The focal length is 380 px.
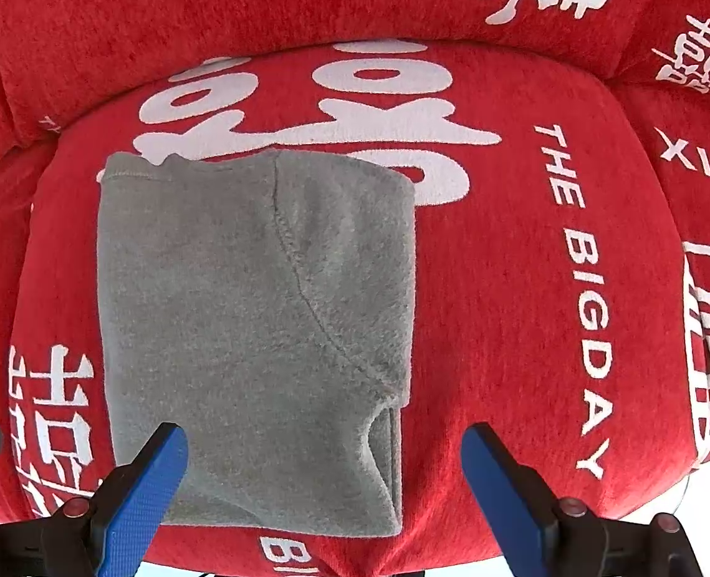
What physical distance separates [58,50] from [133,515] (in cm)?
44.0

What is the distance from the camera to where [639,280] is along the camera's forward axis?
0.933ft

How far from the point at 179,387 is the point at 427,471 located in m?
0.178

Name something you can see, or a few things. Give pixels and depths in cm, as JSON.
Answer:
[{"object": "folded grey garment", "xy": [257, 329], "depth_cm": 22.5}]

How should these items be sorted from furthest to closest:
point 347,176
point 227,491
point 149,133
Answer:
1. point 149,133
2. point 347,176
3. point 227,491

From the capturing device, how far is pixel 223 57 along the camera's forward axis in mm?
349

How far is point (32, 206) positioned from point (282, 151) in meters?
0.364

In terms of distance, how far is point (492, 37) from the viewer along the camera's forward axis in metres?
0.340

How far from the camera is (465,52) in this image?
0.360m

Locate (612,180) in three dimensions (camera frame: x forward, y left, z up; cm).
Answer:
(31.5, -26.1, 11.4)

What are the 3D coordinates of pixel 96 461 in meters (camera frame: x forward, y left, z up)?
(0.253, 0.223, -0.147)

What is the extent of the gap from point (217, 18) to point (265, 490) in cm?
39.5

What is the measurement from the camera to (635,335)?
270 mm

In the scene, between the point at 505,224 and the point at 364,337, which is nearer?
the point at 364,337

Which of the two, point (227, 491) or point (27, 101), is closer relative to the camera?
point (227, 491)

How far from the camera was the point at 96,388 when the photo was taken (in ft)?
0.867

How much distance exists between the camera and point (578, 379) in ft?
0.862

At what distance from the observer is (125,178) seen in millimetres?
257
